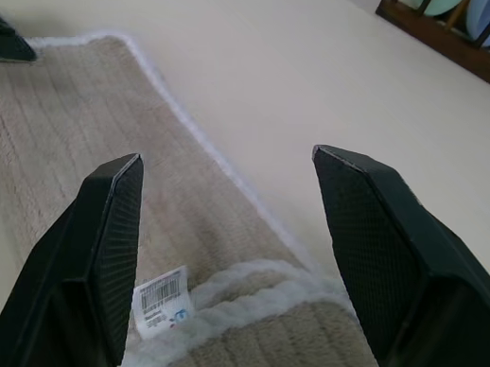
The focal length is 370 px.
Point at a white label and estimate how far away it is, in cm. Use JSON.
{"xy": [158, 298], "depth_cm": 14.8}
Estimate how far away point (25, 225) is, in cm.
17.2
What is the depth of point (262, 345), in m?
0.14
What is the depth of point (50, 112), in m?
0.22
